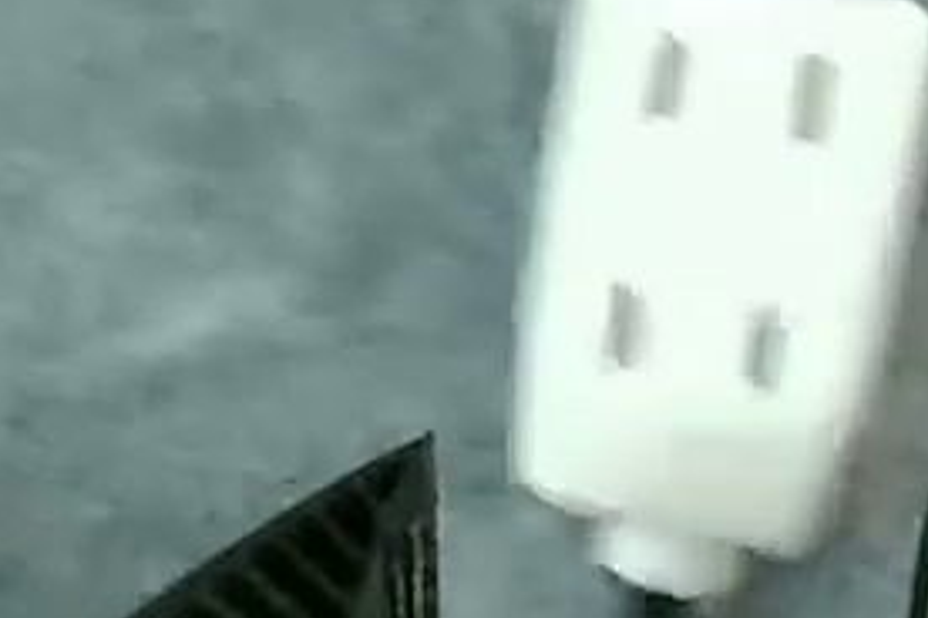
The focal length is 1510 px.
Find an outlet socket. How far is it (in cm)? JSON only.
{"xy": [731, 253], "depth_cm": 12.5}
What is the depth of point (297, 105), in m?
0.153
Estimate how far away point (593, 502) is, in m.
0.134
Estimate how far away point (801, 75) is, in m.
0.121
